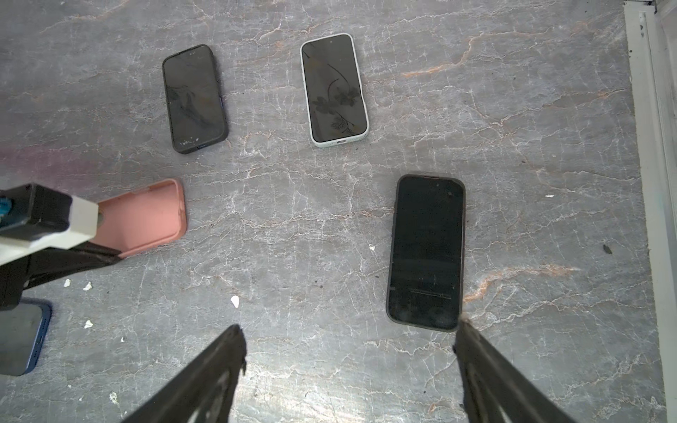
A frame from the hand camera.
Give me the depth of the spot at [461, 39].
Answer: Its depth is about 32.3 cm.
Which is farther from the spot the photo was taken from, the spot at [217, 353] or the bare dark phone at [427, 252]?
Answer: the bare dark phone at [427, 252]
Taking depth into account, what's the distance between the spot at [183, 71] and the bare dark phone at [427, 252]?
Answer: Around 40.1 cm.
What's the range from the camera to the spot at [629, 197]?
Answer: Somewhere near 25.6 cm.
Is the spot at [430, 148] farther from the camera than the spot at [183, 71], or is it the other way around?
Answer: The spot at [183, 71] sits farther back.
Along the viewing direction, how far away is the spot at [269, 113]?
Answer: Around 32.3 cm.
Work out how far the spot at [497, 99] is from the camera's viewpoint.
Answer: 29.8 cm from the camera.
